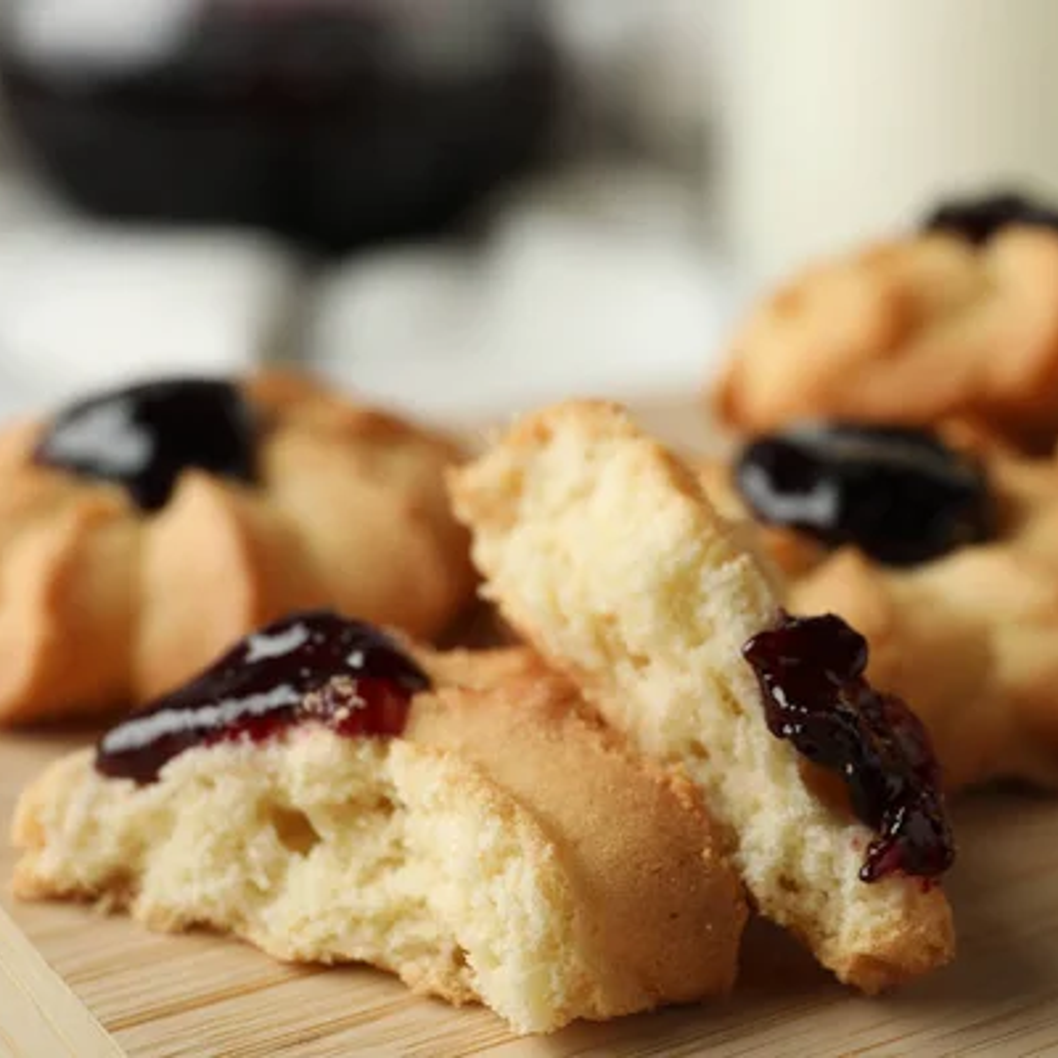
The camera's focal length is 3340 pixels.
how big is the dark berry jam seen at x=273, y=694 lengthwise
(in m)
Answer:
0.02 meters
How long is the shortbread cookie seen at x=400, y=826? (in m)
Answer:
0.05 meters
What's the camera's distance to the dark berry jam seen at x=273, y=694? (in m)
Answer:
0.24 meters
